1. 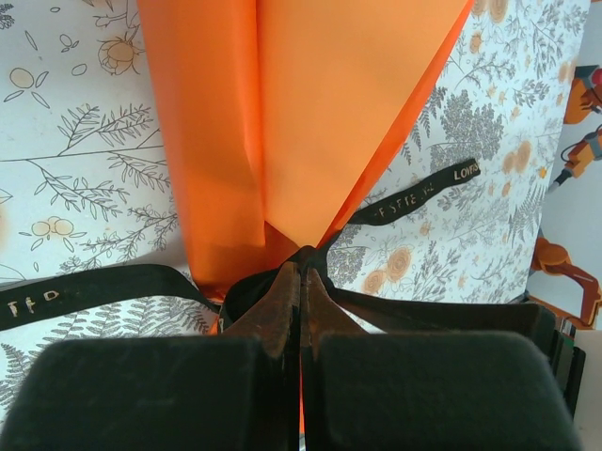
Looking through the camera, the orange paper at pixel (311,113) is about 16.9 cm away.
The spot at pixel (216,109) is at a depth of 17.0 cm.
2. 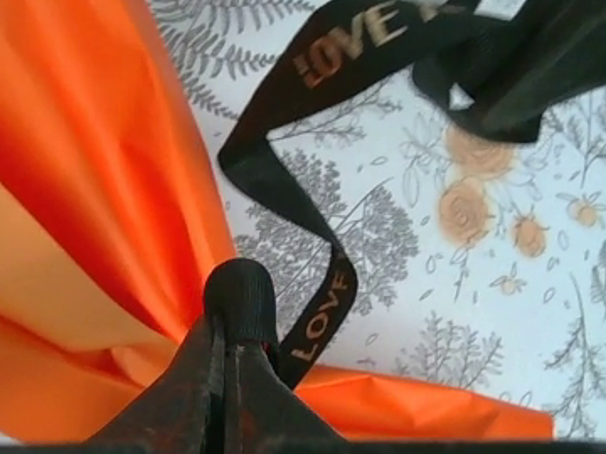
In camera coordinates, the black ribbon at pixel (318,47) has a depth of 17.4 cm.
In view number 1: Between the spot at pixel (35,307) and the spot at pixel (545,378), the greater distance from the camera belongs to the spot at pixel (35,307).
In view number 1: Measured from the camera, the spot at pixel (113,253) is 22.4 cm away.
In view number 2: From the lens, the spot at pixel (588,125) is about 38.4 cm away.
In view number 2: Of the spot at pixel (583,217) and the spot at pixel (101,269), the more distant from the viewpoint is the spot at pixel (583,217).
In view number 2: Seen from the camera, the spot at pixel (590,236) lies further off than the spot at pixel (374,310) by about 4.9 cm.
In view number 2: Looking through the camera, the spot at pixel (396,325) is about 32.3 cm away.
